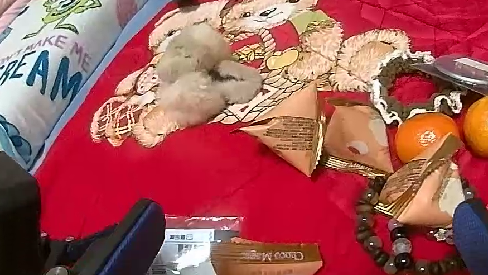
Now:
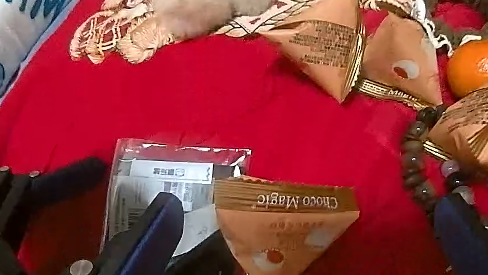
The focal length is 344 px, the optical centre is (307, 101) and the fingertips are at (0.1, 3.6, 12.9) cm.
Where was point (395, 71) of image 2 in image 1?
[349, 150]
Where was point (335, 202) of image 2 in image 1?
[301, 255]
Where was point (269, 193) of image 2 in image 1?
[249, 250]
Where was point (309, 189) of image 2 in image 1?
[280, 246]
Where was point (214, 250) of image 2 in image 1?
out of view
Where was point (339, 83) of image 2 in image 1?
[307, 162]
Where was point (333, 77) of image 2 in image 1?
[301, 158]
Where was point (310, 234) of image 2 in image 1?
out of view
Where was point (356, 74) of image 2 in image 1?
[319, 155]
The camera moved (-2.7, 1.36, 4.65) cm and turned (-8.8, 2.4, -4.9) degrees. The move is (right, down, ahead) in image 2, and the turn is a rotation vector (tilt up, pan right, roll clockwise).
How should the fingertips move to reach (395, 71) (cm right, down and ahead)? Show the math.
Match in image 1: (349, 150)
Lens distortion: small
Without the rotation = (349, 150) rotated by (8.8, -2.4, 4.9) degrees = (332, 100)
Disparity in x = 332 - 395 = -63 px
Pixels from centre = 332 - 307 = 25 px
Depth = (focal length * move right - pixels from centre * move ahead) / disparity = (344 * (-2.7) - 25 * 4.65) / (-63) = (-928.8 - 116.25) / (-63) = -1045.05 / (-63) = 16.6 cm
Right of the camera = (x - centre x) * depth / focal length = (395 - 307) * 16.6 / 344 = 4.2 cm
Down from the camera = (y - centre y) * depth / focal length = (71 - 101) * 16.6 / 344 = -1.4 cm
Offset = (right, down, depth) - fingertips = (4.2, -1.4, 16.6) - (0.1, 3.6, 12.9) = (4.1, -5.0, 3.7) cm
Between the fingers? no
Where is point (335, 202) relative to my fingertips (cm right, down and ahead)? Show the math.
Match in image 1: (301, 255)
Lens distortion: large, but it has little effect on this depth
Without the rotation = (301, 255) rotated by (8.8, -2.4, 4.9) degrees = (277, 194)
Disparity in x = 277 - 335 = -58 px
Pixels from centre = 277 - 307 = -30 px
Depth = (focal length * move right - pixels from centre * move ahead) / disparity = (344 * (-2.7) - (-30) * 4.65) / (-58) = (-928.8 - (-139.5)) / (-58) = -789.3 / (-58) = 13.6 cm
Right of the camera = (x - centre x) * depth / focal length = (335 - 307) * 13.6 / 344 = 1.1 cm
Down from the camera = (y - centre y) * depth / focal length = (202 - 101) * 13.6 / 344 = 4.0 cm
Offset = (right, down, depth) - fingertips = (1.1, 4.0, 13.6) - (0.1, 3.6, 12.9) = (1.0, 0.4, 0.7) cm
Between the fingers? maybe
